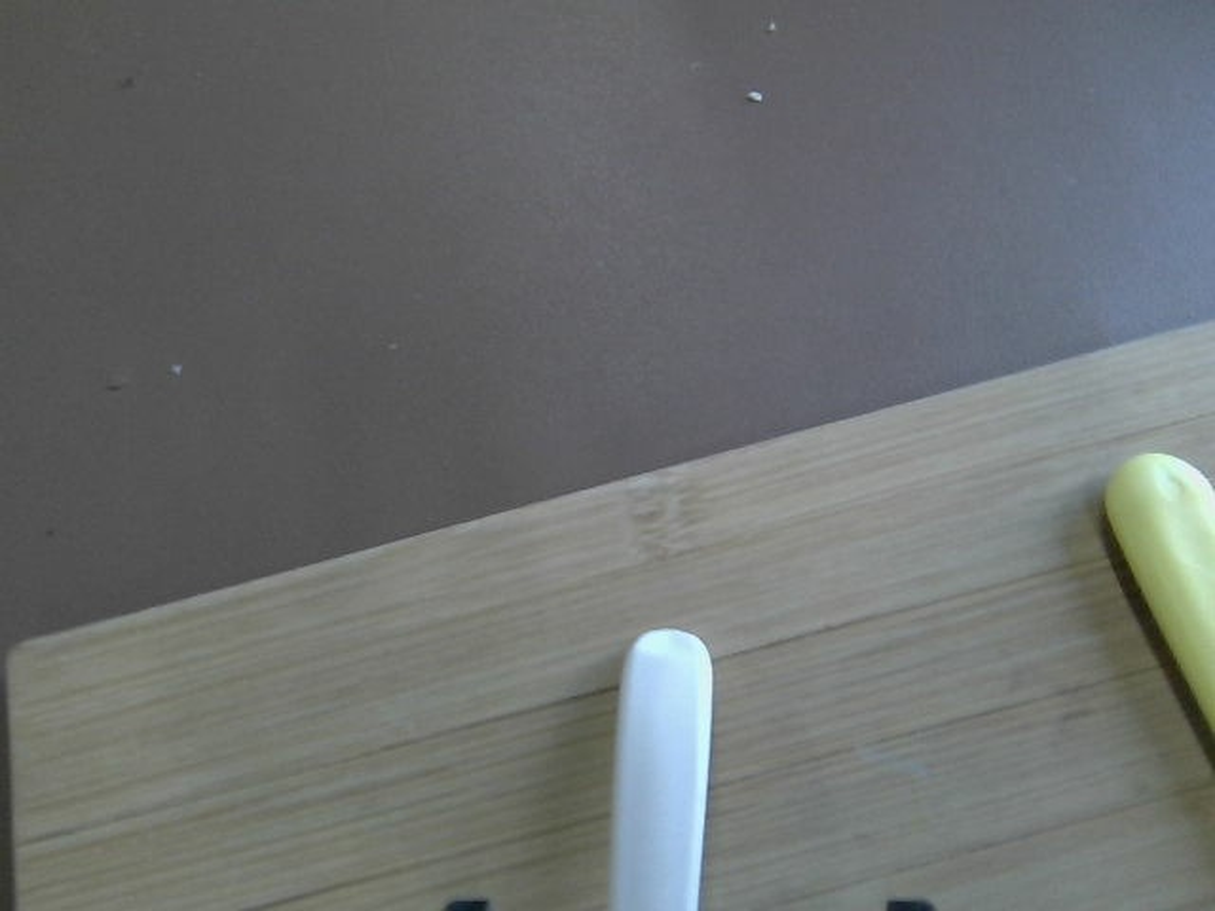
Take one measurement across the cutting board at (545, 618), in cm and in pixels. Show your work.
True span ~ 21.1 cm
Opposite edges: (116, 618), (1145, 618)
Span in pixels = 1145 - 116 = 1029 px
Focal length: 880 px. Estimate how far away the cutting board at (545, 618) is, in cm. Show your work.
Distance from the camera = focal length * true span / span in pixels = 880 * 21.1 / 1029 = 18.0 cm
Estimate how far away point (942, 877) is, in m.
0.161
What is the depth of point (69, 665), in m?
0.185
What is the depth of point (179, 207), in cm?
23.9
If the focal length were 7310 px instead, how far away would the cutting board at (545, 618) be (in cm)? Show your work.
Distance from the camera = focal length * true span / span in pixels = 7310 * 21.1 / 1029 = 149.9 cm
